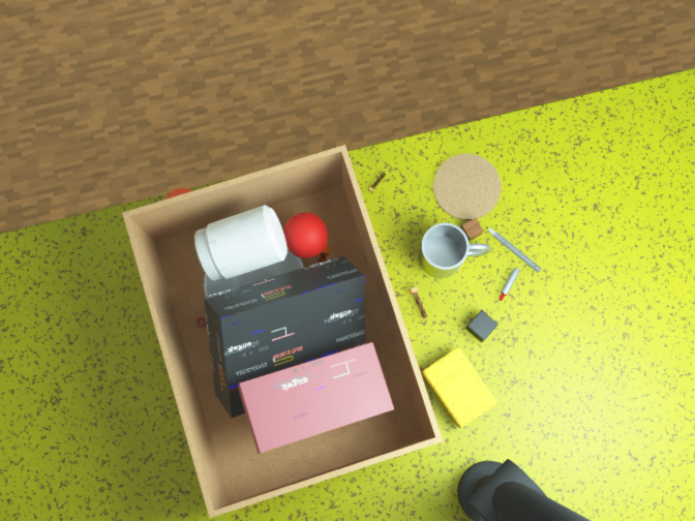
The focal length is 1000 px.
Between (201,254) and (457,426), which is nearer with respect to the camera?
(201,254)

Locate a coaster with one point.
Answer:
[466, 186]

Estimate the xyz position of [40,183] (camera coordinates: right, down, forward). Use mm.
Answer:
(-742, -187, 2433)

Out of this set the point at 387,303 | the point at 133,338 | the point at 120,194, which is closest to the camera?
the point at 387,303

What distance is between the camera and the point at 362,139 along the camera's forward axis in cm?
245.0

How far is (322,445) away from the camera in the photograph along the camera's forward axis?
139.6 centimetres

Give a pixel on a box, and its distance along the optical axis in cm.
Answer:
[314,397], 125.6 cm

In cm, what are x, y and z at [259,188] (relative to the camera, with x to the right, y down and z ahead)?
(-11.9, -9.7, 134.9)

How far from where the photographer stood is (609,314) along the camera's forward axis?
143.0 cm

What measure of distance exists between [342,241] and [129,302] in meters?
0.318

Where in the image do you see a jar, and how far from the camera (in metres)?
(240, 243), 1.288 metres

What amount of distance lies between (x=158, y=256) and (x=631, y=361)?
0.695 meters

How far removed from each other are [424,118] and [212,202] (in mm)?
1208

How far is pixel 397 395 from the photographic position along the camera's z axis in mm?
1408

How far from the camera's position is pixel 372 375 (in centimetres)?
127.4

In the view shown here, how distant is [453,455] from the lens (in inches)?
54.95

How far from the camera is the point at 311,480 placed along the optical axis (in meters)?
1.224

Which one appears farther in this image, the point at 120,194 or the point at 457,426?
the point at 120,194

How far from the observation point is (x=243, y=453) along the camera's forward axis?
4.576ft

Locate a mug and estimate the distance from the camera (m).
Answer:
[447, 250], 1.444 m

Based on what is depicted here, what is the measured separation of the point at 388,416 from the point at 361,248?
243 mm
